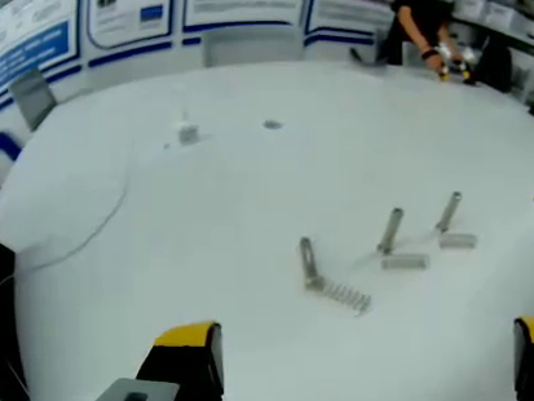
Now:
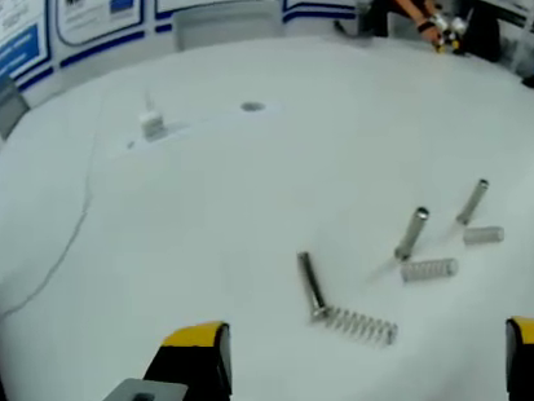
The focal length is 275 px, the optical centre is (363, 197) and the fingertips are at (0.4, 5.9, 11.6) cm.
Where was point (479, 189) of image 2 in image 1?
[453, 201]
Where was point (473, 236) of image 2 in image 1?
[449, 240]
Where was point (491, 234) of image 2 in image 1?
[466, 241]
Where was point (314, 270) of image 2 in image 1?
[312, 251]
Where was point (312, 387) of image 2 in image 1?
[299, 336]
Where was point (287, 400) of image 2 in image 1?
[278, 344]
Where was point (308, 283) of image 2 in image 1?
[305, 260]
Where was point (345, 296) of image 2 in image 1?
[334, 273]
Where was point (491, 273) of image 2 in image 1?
[461, 270]
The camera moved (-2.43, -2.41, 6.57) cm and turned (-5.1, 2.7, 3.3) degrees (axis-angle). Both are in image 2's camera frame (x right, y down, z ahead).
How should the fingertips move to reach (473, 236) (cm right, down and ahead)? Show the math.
Match in image 1: (449, 240)
Lens distortion: too large to triangulate
Estimated depth: about 27.3 cm
Right of the camera: about 11.7 cm
Down from the camera: about 4.1 cm
Offset = (right, down, depth) - fingertips = (11.7, 4.1, 27.3) - (0.4, 5.9, 11.6) = (11.3, -1.8, 15.7) cm
Between the fingers? no
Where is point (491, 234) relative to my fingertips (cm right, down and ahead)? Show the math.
Match in image 1: (466, 241)
Lens distortion: too large to triangulate
Estimated depth: about 27.8 cm
Right of the camera: about 14.1 cm
Down from the camera: about 4.1 cm
Offset = (right, down, depth) - fingertips = (14.1, 4.1, 27.8) - (0.4, 5.9, 11.6) = (13.7, -1.8, 16.2) cm
Between the fingers? no
